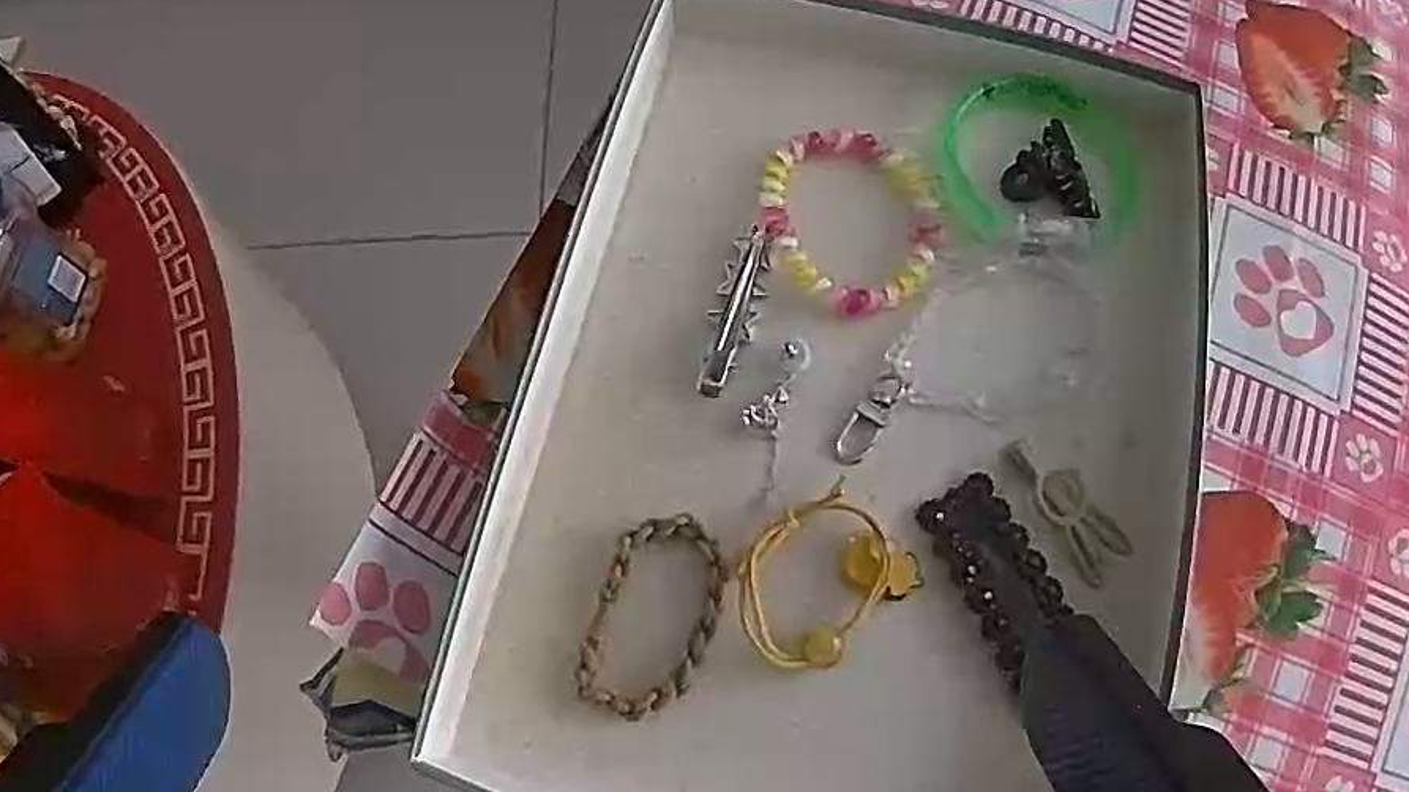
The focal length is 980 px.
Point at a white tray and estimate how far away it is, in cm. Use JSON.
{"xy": [890, 770], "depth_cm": 26.6}
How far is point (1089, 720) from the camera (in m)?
0.091
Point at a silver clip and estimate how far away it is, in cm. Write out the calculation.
Pixel: (890, 385)
Opposite edges: (838, 461), (899, 374)
Size in pixels = sqrt((899 - 838)^2 + (461 - 374)^2) = 106 px
Physical size: about 3.5 cm
Distance from the camera = focal length * physical size / size in pixels = 980 * 3.5 / 106 = 32.4 cm
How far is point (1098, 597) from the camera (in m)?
0.279
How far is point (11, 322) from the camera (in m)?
0.522
